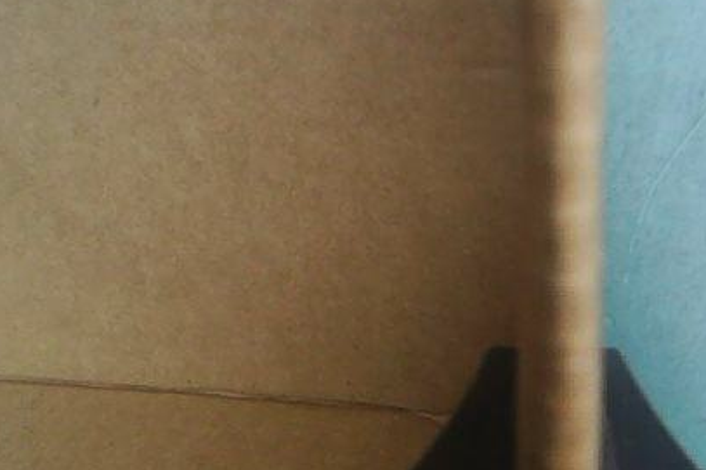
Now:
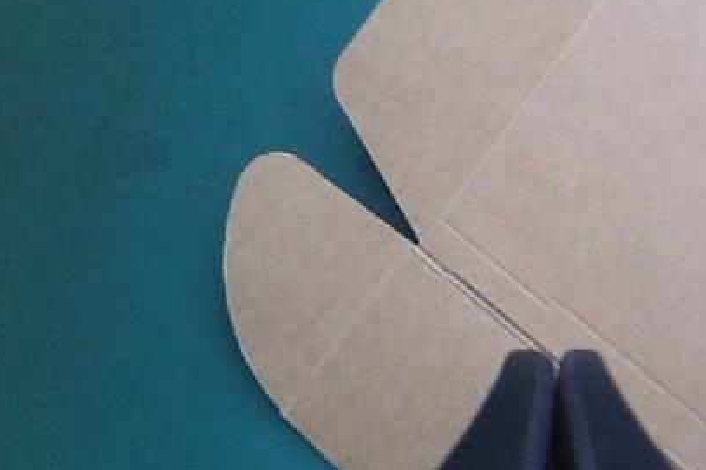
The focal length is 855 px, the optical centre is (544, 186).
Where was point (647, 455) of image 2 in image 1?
on the gripper
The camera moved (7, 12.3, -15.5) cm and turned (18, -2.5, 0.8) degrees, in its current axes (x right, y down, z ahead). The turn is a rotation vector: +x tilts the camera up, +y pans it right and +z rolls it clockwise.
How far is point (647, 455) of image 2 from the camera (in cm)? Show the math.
Same point in image 1: it moves with the camera, so can't triangulate
Depth: about 9.0 cm
